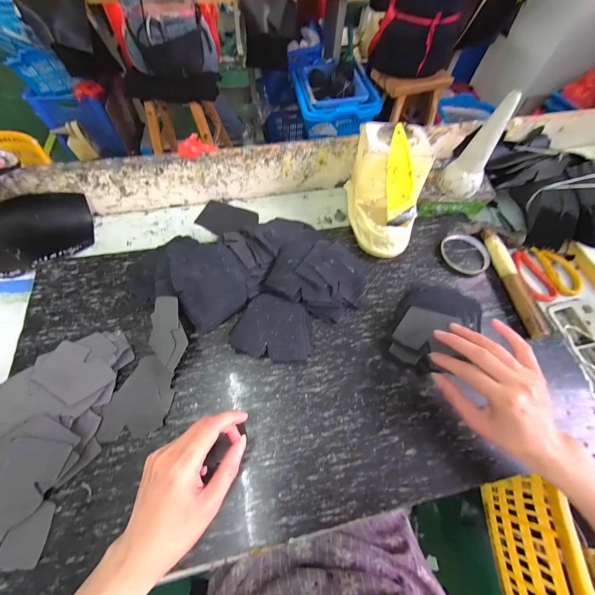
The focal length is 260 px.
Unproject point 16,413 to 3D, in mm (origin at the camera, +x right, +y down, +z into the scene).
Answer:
(-298, 123, 271)

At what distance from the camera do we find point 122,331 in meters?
0.351

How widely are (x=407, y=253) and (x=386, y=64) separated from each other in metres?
1.450

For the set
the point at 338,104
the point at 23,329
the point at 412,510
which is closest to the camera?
the point at 23,329

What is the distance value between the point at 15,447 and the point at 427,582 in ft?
1.758

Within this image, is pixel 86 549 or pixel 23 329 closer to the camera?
pixel 86 549

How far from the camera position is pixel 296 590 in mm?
344

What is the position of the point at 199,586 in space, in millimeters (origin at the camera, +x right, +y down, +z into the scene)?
(-142, 419, 370)

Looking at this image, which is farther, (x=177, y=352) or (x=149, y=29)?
(x=149, y=29)

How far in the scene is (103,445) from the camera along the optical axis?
29.3 centimetres

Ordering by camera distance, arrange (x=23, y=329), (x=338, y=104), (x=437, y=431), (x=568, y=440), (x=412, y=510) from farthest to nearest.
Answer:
(x=338, y=104) → (x=412, y=510) → (x=23, y=329) → (x=437, y=431) → (x=568, y=440)

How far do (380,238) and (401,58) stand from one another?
1.445 meters

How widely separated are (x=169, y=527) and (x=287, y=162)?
0.509m

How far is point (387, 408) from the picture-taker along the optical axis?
326 mm

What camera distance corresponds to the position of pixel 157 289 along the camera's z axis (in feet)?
1.109

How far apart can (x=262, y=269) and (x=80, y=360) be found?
0.825ft

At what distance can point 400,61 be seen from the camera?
4.172 ft

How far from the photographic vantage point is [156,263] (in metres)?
0.351

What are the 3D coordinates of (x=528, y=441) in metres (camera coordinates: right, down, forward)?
(0.222, 0.139, 0.246)

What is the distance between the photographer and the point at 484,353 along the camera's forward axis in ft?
0.890

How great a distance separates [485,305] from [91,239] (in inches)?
25.97

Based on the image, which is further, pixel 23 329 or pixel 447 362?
pixel 23 329

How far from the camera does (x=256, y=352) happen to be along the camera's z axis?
1.084 ft
